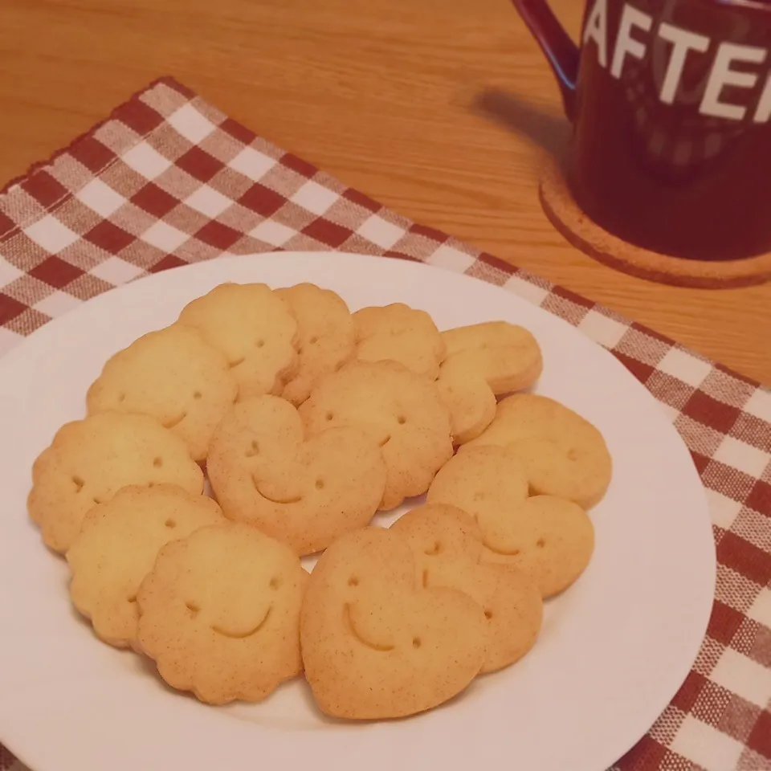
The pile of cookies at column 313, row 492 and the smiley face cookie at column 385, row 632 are 2.0 inches apart.
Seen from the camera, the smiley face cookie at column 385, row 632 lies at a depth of 14.0 inches.
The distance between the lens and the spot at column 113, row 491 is 15.2 inches.
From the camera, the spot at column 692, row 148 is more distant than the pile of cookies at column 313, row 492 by 3.5 inches.
